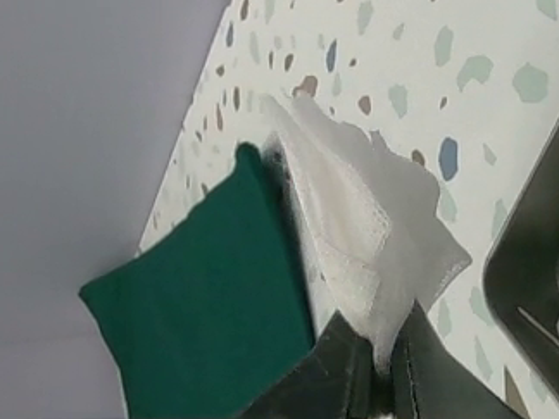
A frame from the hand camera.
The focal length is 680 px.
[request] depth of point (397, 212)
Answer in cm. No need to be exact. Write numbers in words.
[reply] Twelve centimetres.
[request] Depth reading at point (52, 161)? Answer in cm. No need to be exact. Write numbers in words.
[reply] Fifty-nine centimetres.
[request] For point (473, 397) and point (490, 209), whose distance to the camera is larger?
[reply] Point (490, 209).
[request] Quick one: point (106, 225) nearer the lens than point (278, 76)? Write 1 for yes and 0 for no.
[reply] 0
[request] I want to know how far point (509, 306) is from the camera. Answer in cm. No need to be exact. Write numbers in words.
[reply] Eighteen centimetres.
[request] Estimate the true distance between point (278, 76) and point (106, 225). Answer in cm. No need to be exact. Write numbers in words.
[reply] Thirty-nine centimetres.
